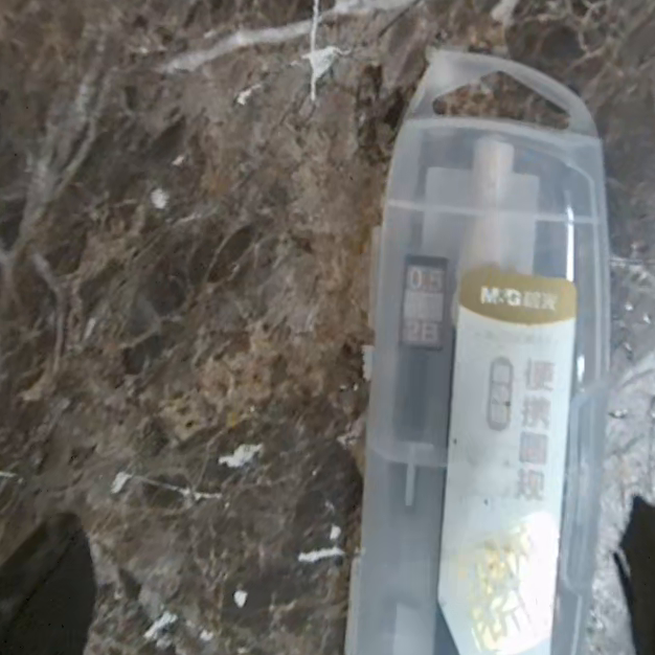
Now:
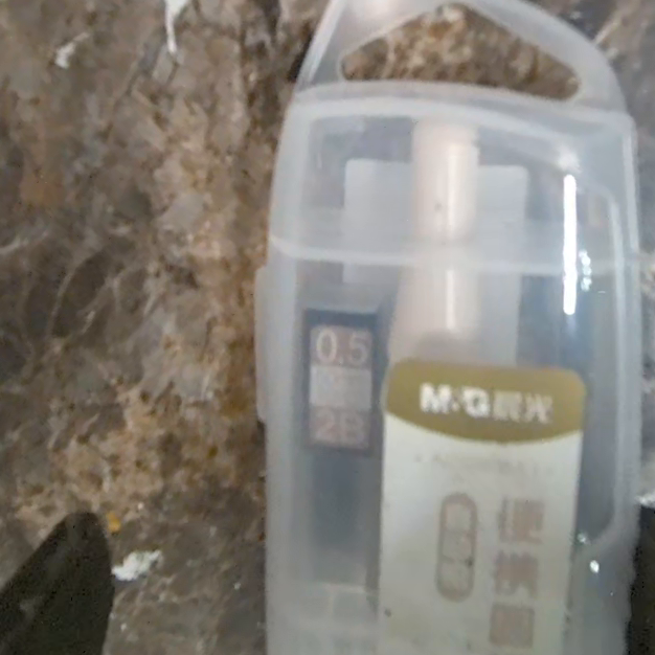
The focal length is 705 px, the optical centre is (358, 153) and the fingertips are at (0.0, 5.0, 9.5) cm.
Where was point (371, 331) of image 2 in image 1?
[444, 268]
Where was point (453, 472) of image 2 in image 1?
[498, 343]
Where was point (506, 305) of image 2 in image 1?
[529, 239]
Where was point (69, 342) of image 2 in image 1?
[218, 286]
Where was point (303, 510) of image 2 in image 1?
[395, 385]
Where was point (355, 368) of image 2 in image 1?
[433, 293]
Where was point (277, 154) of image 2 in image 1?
[392, 152]
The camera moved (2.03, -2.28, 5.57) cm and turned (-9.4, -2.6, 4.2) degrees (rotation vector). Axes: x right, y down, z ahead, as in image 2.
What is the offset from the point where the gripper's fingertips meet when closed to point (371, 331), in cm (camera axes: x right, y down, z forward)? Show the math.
In image 1: (444, 268)
Lens distortion: small
With the camera's turn undone = (444, 268) rotated by (9.4, 2.6, -4.2) degrees = (479, 144)
Shift in y = 144 - 331 = -187 px
Pixels from centre = 144 - 153 = -9 px
Depth = (focal length * move down - pixels from centre * move ahead) / shift = (705 * (-2.28) - (-9) * 5.57) / (-187) = (-1607.4 - (-50.13)) / (-187) = -1557.27 / (-187) = 8.3 cm
Right of the camera = (x - centre x) * depth / focal length = (371 - 358) * 8.3 / 705 = 0.2 cm
Down from the camera = (y - centre y) * depth / focal length = (331 - 153) * 8.3 / 705 = 2.1 cm
From the fingertips = (right, down, depth) - fingertips = (0.2, 2.1, 8.3) - (0.0, 5.0, 9.5) = (0.2, -2.9, -1.2) cm
Is that point where the fingertips would close? no
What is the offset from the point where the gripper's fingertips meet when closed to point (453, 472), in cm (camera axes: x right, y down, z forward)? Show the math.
In image 1: (498, 343)
Lens distortion: small
With the camera's turn undone = (498, 343) rotated by (9.4, 2.6, -4.2) degrees = (536, 213)
Shift in y = 213 - 472 = -259 px
Pixels from centre = 213 - 153 = 60 px
Depth = (focal length * move down - pixels from centre * move ahead) / shift = (705 * (-2.28) - 60 * 5.57) / (-259) = (-1607.4 - 334.2) / (-259) = -1941.6 / (-259) = 7.5 cm
Right of the camera ~ 1.0 cm
Down from the camera ~ 3.2 cm
From the fingertips = (right, down, depth) - fingertips = (1.0, 3.2, 7.5) - (0.0, 5.0, 9.5) = (1.0, -1.8, -2.0) cm
Is that point where the fingertips would close? no
